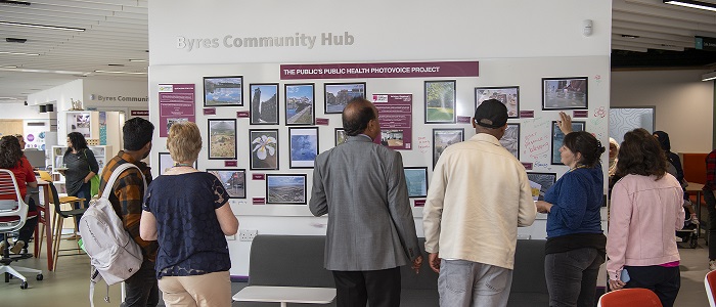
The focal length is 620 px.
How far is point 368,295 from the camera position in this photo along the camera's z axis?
3459mm

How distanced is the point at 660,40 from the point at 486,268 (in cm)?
893

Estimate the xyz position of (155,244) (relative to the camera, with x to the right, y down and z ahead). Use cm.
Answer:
(-119, 53, 369)

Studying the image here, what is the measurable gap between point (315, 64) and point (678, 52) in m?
11.0

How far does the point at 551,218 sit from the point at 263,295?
6.16ft

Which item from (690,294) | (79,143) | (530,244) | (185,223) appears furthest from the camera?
(79,143)

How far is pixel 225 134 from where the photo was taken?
16.4 feet

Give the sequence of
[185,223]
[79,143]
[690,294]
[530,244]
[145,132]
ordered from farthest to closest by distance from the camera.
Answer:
[79,143] > [690,294] > [530,244] > [145,132] > [185,223]

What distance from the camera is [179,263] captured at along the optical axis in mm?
3107

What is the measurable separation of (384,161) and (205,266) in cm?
107

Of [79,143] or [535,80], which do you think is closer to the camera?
[535,80]

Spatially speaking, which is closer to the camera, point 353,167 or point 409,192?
point 353,167

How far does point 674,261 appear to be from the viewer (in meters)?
3.49

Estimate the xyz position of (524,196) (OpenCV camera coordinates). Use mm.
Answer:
(843, 221, 3166)

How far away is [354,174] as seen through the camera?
338 centimetres

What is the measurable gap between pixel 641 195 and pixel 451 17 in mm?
1984

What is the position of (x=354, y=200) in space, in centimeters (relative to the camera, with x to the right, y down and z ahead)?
(-2, 25, 338)

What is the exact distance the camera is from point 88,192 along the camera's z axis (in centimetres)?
980

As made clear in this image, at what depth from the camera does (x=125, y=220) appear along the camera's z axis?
356cm

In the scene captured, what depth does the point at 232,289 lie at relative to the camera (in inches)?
192

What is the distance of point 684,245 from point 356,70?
7.11 meters

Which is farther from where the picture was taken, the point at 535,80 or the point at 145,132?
the point at 535,80

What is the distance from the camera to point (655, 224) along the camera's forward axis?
3441 millimetres
